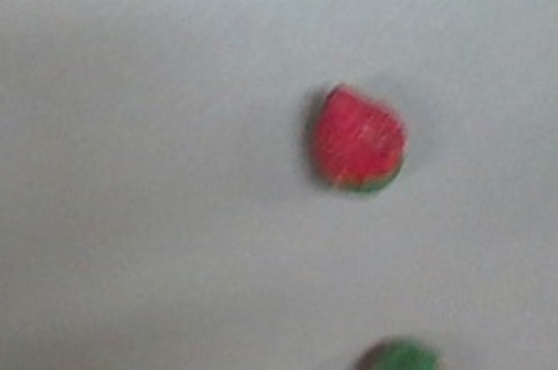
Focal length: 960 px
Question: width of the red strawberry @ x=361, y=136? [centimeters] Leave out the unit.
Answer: 3.5

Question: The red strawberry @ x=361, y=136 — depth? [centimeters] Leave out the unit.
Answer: 33.3

